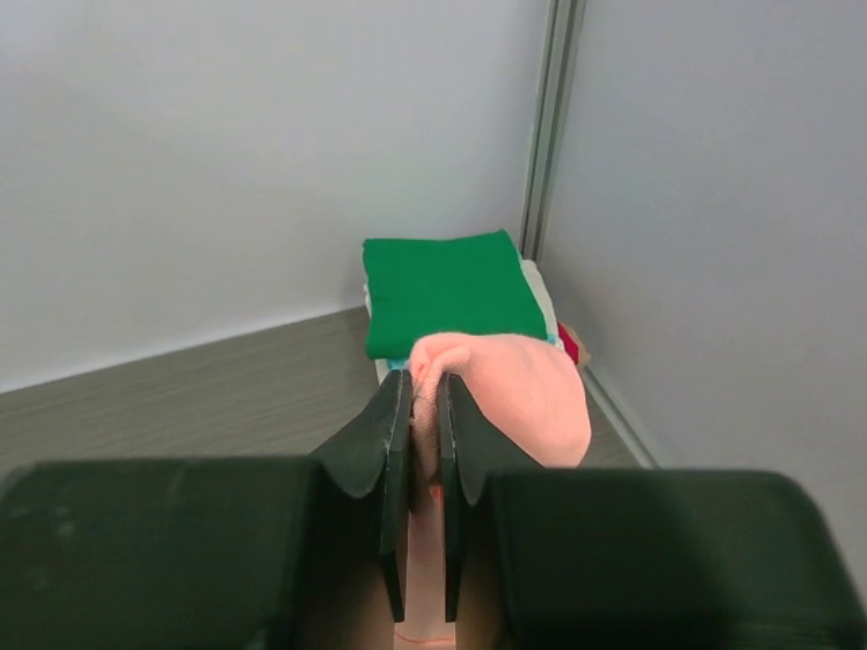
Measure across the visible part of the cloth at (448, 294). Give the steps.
Physical size ≈ 19.8 cm
Opposite edges: (371, 299), (530, 289)
Size in pixels = √((530 - 371)² + (299 - 289)²) = 159 px
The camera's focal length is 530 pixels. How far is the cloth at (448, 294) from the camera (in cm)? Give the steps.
Depth = focal length × physical size / size in pixels = 530 × 19.8 / 159 = 66.0 cm
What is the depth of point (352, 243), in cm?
75.3
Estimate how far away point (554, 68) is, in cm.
65.3
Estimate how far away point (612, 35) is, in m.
0.553
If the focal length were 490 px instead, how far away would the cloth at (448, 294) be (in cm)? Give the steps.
Depth = focal length × physical size / size in pixels = 490 × 19.8 / 159 = 61.0 cm
